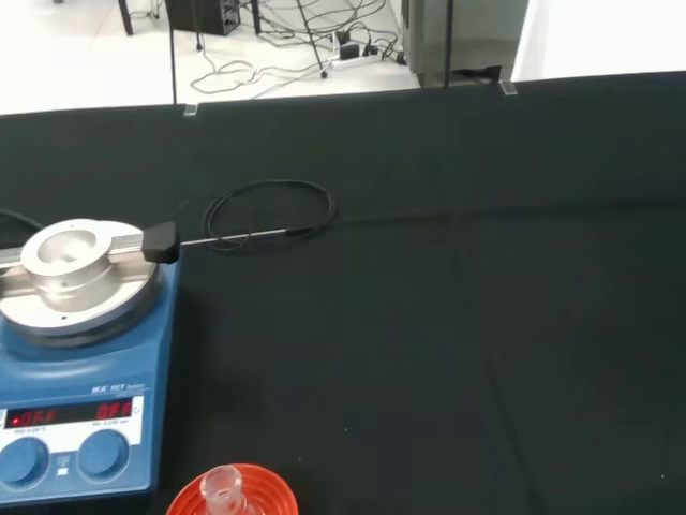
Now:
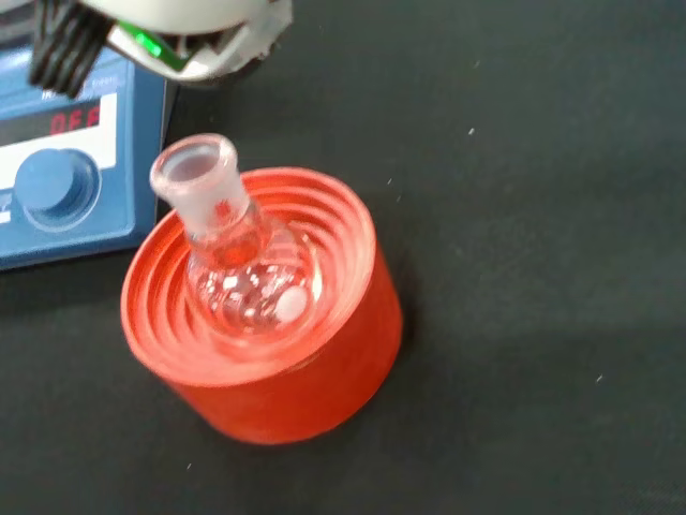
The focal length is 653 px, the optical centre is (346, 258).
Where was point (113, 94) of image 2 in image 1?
[141, 396]
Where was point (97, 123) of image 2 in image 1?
[129, 414]
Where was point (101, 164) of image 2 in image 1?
[131, 442]
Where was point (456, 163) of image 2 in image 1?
[335, 451]
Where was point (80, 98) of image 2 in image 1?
[119, 395]
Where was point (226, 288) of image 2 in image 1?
out of view
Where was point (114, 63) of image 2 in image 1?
[142, 376]
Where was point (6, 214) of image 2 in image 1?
[65, 469]
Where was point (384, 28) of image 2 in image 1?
[296, 347]
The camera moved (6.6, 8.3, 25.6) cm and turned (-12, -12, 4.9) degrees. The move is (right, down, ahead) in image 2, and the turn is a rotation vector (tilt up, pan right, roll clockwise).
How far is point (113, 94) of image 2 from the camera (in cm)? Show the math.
Same point in image 1: (141, 396)
Lens distortion: small
With the camera's turn undone = (141, 396) rotated by (12, 12, -4.9) degrees = (293, 264)
Shift in x = 293 - 113 = 180 px
Pixels from centre = 293 - 346 = -53 px
Depth = (focal length × move right - pixels from centre × move ahead) / shift = (653 × 6.6 - (-53) × 25.6) / 180 = (4309.8 - (-1356.8)) / 180 = 5666.6 / 180 = 31.5 cm
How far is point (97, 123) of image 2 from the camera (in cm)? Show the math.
Same point in image 1: (129, 414)
Lens distortion: small
With the camera's turn undone = (129, 414) rotated by (12, 12, -4.9) degrees = (284, 281)
Shift in x = 284 - 97 = 187 px
Pixels from centre = 284 - 346 = -62 px
Depth = (focal length × move right - pixels from centre × move ahead) / shift = (653 × 6.6 - (-62) × 25.6) / 187 = (4309.8 - (-1587.2)) / 187 = 5897 / 187 = 31.5 cm
